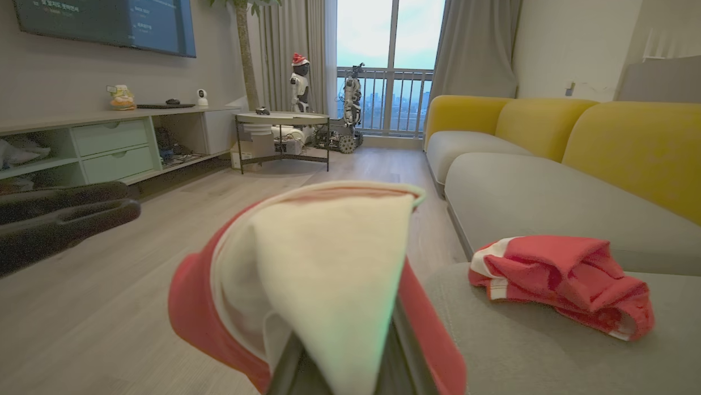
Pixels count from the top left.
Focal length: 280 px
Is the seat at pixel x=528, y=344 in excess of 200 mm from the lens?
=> yes
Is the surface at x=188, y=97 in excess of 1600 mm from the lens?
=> yes
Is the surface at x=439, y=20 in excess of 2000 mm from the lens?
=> yes
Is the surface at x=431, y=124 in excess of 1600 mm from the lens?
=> yes
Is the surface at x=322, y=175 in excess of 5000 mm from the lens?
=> no
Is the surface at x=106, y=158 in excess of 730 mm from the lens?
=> yes
